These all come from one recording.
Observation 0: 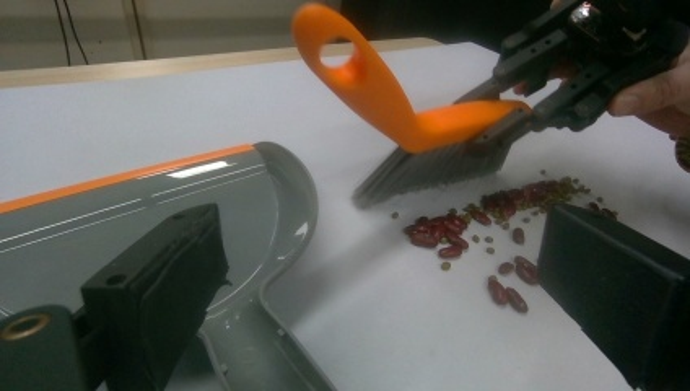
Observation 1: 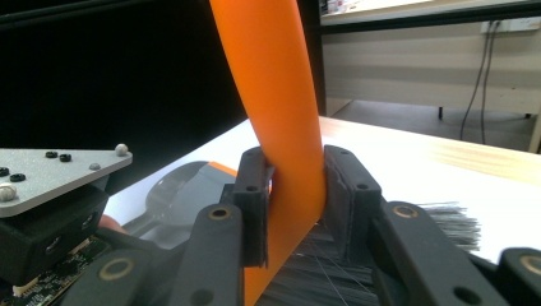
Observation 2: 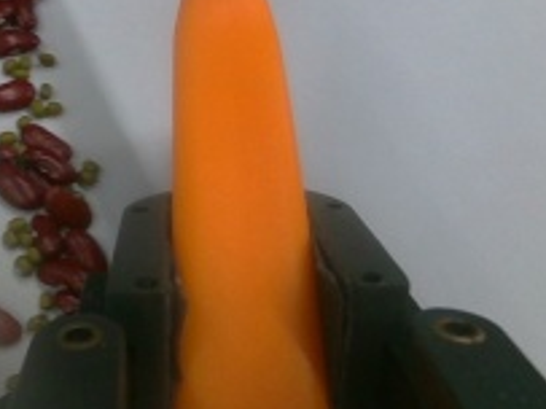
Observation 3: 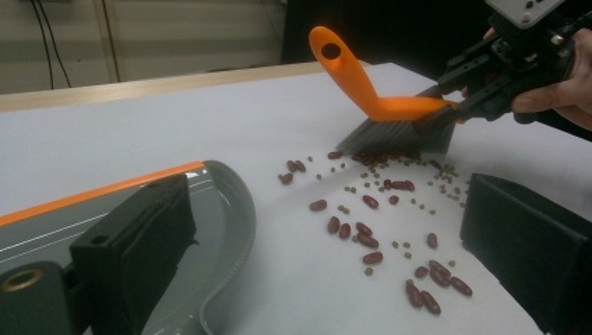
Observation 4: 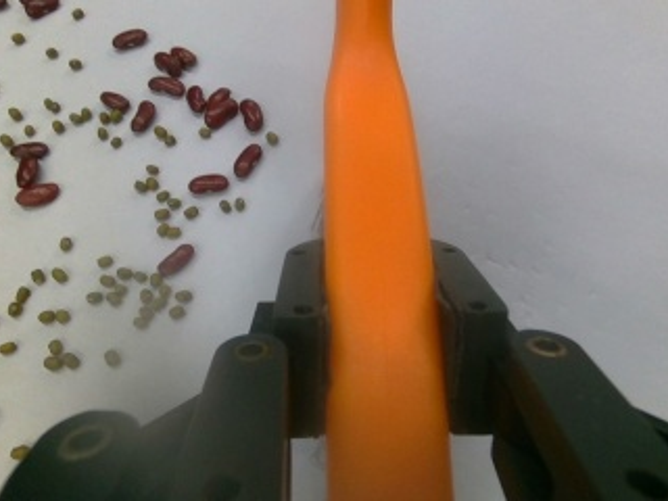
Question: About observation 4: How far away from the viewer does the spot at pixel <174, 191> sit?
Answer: Looks like 17.8 cm.

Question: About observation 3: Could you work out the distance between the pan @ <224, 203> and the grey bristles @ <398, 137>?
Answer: Roughly 20.5 cm in a straight line.

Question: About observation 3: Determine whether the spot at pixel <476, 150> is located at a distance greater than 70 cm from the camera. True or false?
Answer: false

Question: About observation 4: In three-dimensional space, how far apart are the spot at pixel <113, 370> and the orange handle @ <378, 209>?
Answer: It comes to 11.6 cm.

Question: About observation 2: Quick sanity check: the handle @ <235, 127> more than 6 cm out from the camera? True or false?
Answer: true

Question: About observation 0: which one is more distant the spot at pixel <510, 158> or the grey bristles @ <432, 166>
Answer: I'd go with the spot at pixel <510, 158>.

